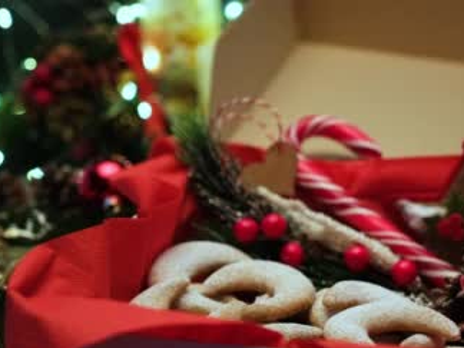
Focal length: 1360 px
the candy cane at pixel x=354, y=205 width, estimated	42 mm
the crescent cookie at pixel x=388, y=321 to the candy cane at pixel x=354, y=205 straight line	152 mm
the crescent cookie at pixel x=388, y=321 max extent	58 mm
